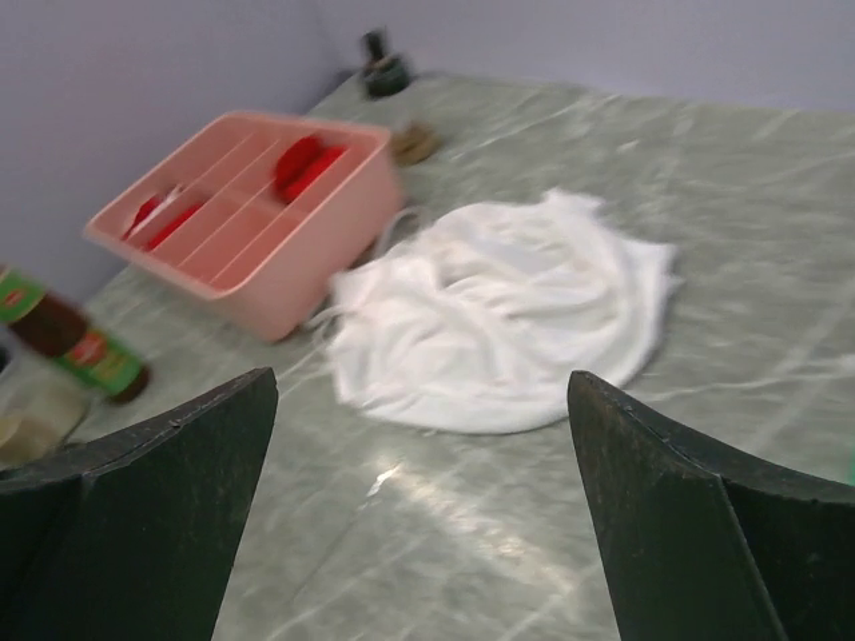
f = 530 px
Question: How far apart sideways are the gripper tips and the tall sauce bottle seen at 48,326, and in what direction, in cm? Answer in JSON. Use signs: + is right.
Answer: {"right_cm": -33}

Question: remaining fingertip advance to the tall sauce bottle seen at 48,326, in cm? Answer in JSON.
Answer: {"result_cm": 19}

